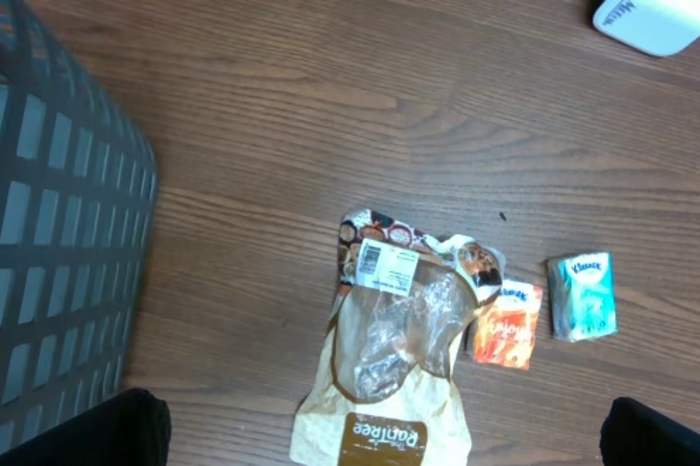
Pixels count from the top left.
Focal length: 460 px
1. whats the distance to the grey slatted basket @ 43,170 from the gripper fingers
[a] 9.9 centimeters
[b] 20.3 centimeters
[b]
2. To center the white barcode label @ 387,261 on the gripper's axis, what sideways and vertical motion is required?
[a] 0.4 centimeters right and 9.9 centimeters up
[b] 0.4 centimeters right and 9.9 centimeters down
[b]
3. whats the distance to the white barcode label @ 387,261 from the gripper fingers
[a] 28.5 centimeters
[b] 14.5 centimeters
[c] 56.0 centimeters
[a]
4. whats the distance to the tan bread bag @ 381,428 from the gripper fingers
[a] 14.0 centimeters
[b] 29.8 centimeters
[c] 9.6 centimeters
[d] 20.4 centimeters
[b]
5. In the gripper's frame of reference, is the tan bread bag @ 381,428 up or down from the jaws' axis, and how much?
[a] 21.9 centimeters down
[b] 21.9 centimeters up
[a]
